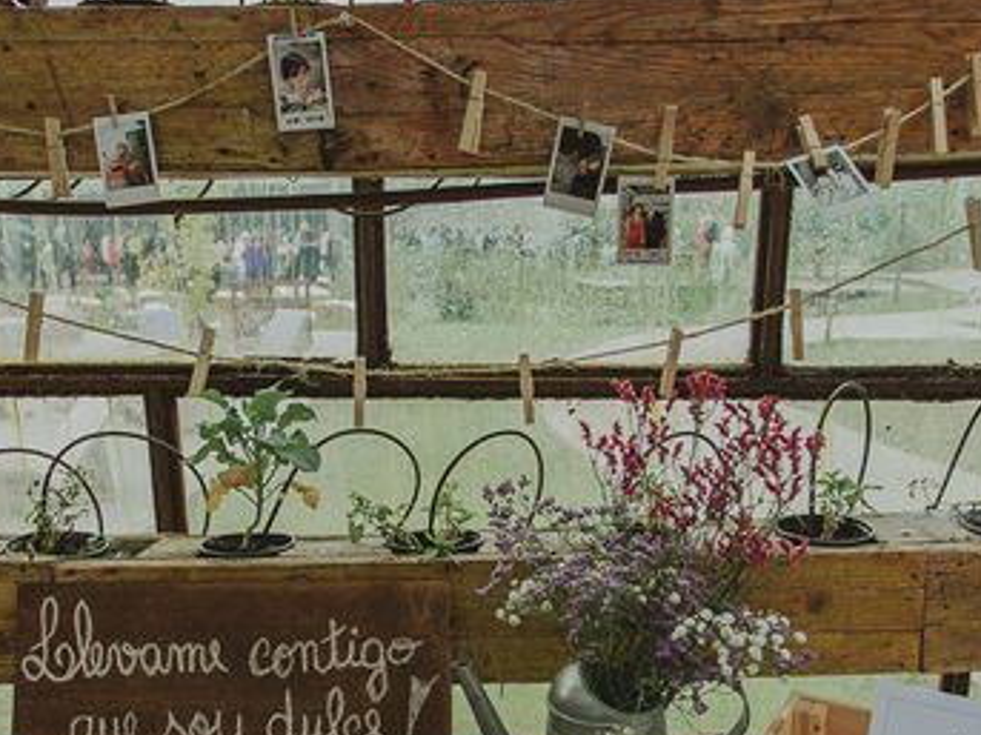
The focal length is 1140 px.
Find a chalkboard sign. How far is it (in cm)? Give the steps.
Pixel: (233, 687)
Opposite edges: (21, 687), (450, 687)
Size in the image = 450 - 21 = 429 px
Physical size ≈ 39.3 cm
Distance = focal length * physical size / size in the image = 1140 * 39.3 / 429 = 104.4 cm
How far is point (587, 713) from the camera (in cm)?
91.9
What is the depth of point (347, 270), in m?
1.319
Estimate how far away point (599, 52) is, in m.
1.001
